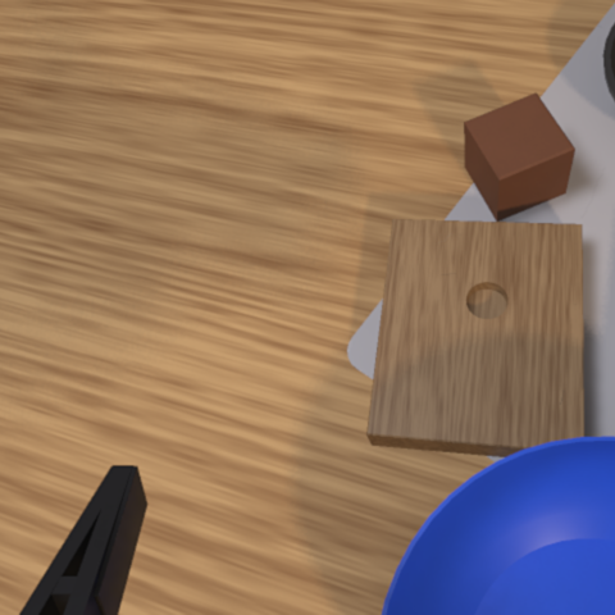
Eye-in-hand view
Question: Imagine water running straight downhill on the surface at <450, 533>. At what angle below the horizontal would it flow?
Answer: 63°

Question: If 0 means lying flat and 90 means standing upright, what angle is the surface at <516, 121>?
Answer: 0°

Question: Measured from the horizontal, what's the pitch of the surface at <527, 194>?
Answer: 90°

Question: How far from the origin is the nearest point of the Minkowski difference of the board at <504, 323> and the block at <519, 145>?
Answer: 0.01m

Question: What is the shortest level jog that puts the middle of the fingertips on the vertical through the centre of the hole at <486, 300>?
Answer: 0.09m

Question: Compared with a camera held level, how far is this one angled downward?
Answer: 62°

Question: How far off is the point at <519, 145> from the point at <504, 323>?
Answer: 0.07m

